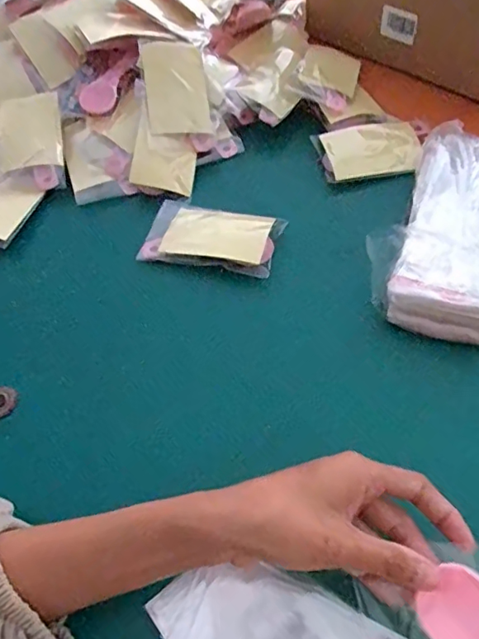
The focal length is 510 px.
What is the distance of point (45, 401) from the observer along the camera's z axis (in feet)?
1.693

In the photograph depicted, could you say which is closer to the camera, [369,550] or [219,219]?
[369,550]

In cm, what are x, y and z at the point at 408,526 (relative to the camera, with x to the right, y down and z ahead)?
(9.2, 11.2, 27.7)

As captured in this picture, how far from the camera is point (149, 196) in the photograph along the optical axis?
492 millimetres

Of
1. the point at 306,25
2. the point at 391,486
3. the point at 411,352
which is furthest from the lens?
the point at 306,25

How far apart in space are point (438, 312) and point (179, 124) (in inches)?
11.79

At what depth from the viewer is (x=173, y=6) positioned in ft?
1.853

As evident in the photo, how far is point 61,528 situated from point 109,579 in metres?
0.038

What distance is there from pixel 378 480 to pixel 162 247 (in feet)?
0.894

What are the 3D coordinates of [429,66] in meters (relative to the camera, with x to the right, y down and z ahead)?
(0.196, -0.262, 0.530)

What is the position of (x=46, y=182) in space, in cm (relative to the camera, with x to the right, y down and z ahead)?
(-19.0, -13.5, 50.3)

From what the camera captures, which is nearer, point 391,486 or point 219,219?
point 391,486

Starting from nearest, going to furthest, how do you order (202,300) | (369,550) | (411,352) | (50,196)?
1. (369,550)
2. (411,352)
3. (202,300)
4. (50,196)

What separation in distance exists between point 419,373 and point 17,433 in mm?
387

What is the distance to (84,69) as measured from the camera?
52.4cm

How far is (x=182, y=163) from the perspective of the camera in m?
0.496

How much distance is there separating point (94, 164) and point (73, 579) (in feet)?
1.251

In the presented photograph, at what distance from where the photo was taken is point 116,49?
518 millimetres

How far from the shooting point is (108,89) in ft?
1.695

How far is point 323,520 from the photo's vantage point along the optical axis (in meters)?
0.251

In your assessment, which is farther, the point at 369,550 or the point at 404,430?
the point at 404,430

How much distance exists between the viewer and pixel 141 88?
19.41 inches

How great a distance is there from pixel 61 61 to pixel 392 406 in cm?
46.8
